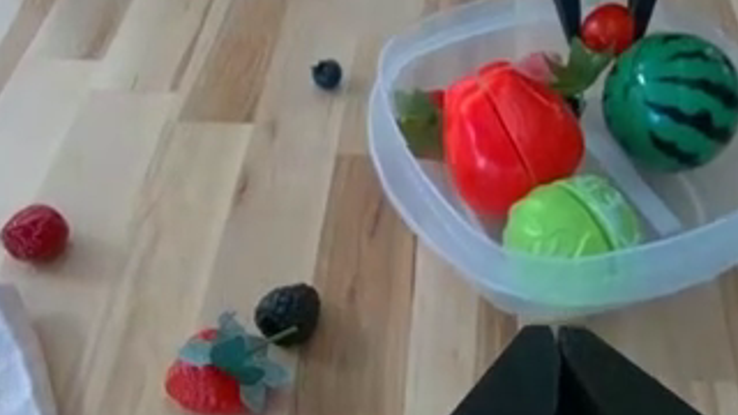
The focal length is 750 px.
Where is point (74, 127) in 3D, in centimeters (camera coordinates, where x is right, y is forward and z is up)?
(-14.4, 40.5, 3.9)

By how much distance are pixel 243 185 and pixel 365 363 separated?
114 millimetres

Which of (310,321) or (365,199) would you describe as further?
(365,199)

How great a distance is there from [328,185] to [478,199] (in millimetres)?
87

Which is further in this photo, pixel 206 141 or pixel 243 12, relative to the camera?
pixel 243 12

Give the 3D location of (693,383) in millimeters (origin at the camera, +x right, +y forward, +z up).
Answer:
(129, 278, -70)

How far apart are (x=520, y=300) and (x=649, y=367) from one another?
0.203 ft

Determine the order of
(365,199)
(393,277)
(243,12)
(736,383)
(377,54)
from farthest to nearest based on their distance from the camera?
(243,12) > (377,54) > (365,199) > (393,277) > (736,383)

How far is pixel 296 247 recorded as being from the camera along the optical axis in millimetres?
343

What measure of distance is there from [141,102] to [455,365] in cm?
22.3

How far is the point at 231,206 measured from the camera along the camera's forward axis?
36.1cm

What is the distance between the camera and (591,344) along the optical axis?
0.094 meters

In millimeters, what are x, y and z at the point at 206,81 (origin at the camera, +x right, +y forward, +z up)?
(-83, 420, 66)

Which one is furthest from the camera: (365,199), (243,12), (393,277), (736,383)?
(243,12)

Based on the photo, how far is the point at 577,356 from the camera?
9.0cm

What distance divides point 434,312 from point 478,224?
42mm

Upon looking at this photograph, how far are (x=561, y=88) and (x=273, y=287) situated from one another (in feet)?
0.496

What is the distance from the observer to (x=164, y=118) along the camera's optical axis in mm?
404

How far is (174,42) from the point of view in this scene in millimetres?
443

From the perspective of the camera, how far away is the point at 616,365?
0.086m

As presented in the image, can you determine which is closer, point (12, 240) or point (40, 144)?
point (12, 240)

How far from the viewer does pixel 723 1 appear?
0.431 meters

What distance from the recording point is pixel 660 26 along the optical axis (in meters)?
0.416
